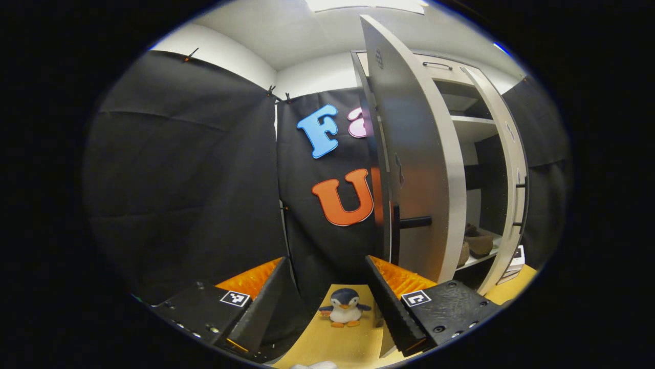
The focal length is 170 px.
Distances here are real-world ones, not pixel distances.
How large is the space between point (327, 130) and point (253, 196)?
61.7 cm

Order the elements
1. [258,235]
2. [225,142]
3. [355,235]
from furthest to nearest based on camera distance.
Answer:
[355,235] > [258,235] > [225,142]

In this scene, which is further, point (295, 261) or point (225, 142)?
point (295, 261)

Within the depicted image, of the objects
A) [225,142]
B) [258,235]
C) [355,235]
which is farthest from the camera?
[355,235]

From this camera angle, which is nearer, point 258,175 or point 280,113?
point 258,175

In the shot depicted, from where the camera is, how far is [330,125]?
955 mm

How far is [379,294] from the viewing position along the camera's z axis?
8.2 centimetres

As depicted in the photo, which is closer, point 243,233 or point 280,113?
point 243,233

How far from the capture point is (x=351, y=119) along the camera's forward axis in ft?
3.005

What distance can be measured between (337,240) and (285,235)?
332 millimetres

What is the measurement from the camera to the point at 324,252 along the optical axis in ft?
3.053

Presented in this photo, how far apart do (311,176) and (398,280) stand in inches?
35.84

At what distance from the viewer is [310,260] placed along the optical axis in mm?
938

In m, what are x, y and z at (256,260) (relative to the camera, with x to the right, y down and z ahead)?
(-0.355, 0.421, 0.689)

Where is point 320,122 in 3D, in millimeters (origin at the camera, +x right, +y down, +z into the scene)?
(-41, -465, 981)

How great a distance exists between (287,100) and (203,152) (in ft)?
2.567

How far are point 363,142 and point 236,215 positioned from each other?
0.807 meters

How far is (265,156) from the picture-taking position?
869 mm

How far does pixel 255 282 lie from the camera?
0.084m

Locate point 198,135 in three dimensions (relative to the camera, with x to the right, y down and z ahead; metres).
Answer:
(-0.503, -0.228, 0.463)

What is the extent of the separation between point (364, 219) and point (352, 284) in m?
0.515

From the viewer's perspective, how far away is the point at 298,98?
996 mm

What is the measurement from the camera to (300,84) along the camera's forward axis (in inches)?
50.94
